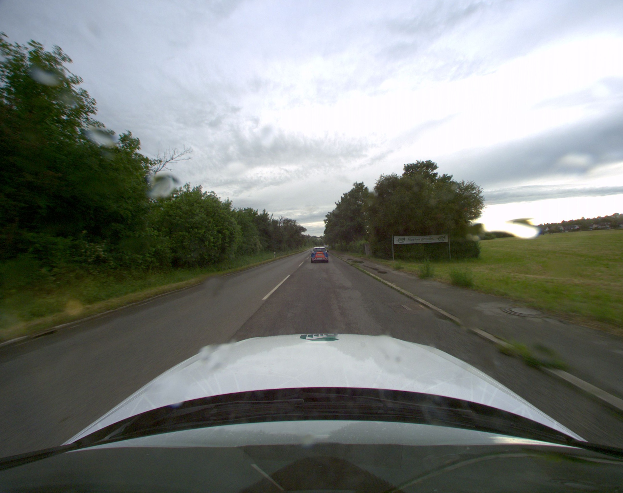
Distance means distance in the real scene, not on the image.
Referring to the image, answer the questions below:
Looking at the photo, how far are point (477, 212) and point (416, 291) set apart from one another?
1550 centimetres

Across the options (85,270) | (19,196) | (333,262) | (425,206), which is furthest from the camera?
(333,262)

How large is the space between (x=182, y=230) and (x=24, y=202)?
922cm

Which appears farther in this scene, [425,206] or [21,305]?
[425,206]

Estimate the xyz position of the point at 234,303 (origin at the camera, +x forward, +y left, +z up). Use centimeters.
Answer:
(695, 242, -171)

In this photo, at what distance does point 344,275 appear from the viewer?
1289 cm

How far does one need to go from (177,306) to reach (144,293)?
3.94 meters

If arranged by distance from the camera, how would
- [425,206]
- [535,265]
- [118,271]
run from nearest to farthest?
[118,271] < [535,265] < [425,206]

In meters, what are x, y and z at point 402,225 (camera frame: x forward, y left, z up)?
(19.78, -7.40, 1.60)

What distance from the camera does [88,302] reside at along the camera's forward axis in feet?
26.5

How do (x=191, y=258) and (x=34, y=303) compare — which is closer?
(x=34, y=303)

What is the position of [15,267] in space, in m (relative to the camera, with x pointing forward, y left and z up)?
(6.99, 9.00, -0.66)

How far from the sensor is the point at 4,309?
21.8 ft

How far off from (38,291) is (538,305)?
14.5 m

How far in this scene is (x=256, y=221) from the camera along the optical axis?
48.6 m

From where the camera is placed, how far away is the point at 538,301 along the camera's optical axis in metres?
5.29

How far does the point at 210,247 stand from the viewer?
17.0 meters

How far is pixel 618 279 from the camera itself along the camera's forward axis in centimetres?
857

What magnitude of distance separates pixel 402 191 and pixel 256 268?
14475mm

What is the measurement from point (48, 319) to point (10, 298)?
1.86 m

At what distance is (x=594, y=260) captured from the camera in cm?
1529

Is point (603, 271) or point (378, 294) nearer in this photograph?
point (378, 294)

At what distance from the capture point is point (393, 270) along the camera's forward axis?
1381 centimetres
